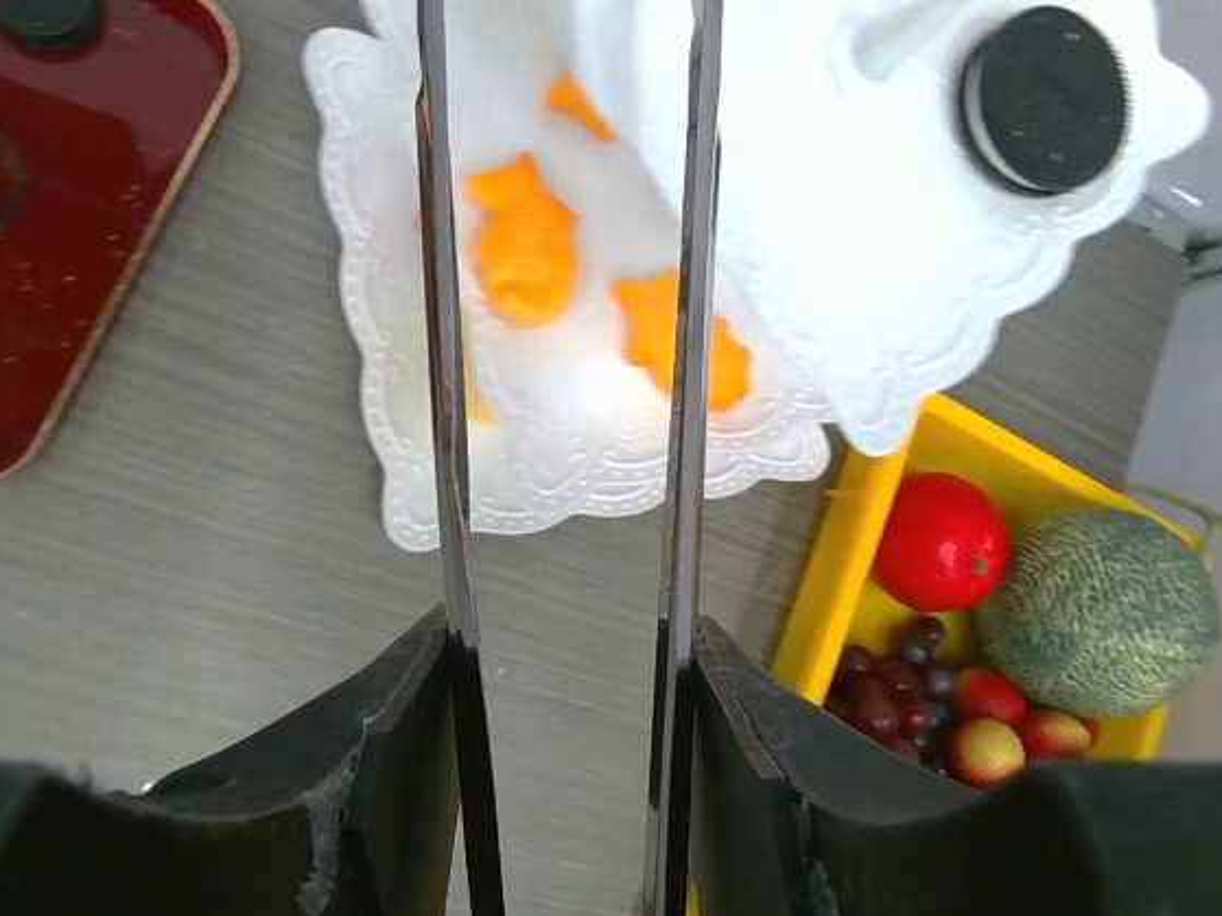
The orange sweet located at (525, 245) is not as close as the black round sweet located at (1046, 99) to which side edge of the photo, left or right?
Right.
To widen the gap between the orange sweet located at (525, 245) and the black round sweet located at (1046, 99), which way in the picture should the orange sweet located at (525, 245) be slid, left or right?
Left.
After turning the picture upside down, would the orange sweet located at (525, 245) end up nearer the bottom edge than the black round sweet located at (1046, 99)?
No.
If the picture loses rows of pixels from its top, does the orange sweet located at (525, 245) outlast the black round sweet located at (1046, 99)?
Yes.
